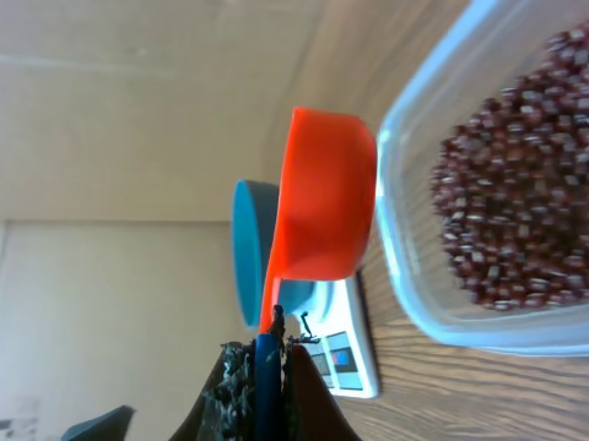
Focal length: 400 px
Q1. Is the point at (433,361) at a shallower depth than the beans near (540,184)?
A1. no

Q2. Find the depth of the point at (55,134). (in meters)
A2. It's roughly 0.693 meters from the lens.

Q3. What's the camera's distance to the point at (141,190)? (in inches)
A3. 37.7 inches or so.

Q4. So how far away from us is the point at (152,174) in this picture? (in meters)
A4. I'd say 0.874 meters.

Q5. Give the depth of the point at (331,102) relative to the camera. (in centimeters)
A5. Roughly 46.5 centimeters.

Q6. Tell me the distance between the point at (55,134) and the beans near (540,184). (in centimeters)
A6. Straight line: 75.8 centimeters.

